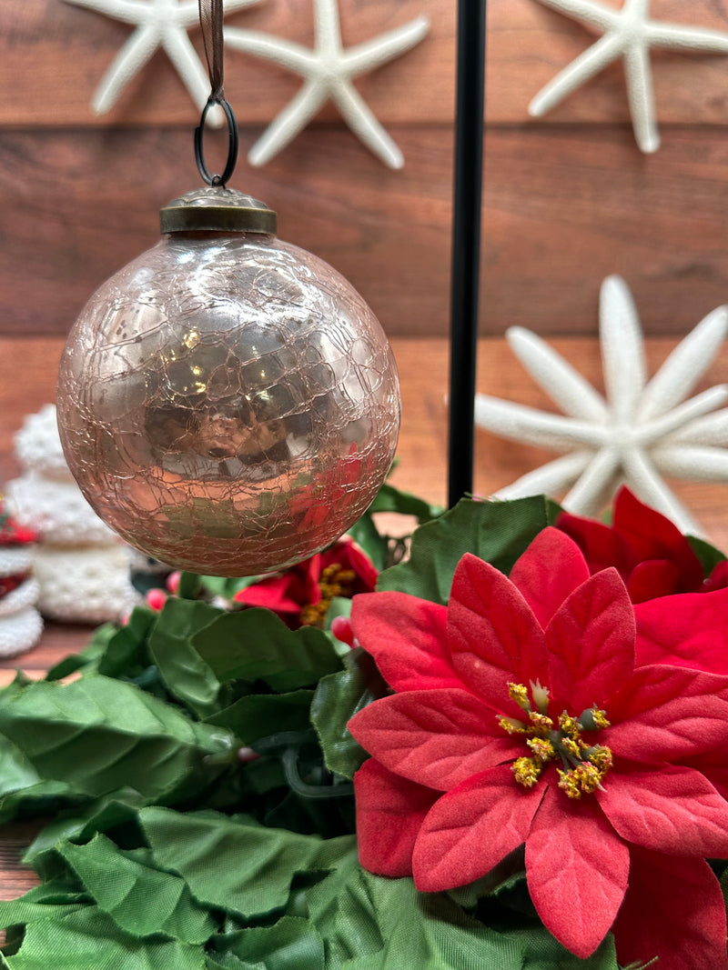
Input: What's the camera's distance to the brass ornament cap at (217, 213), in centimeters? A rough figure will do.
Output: 30 centimeters
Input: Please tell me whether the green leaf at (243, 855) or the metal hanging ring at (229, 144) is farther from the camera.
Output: the green leaf
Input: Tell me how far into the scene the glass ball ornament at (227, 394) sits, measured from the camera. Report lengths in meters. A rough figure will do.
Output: 0.28 meters
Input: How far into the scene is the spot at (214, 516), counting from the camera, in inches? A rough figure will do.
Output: 11 inches
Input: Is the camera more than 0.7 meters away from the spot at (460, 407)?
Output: no
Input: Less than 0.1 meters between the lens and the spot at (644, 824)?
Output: no
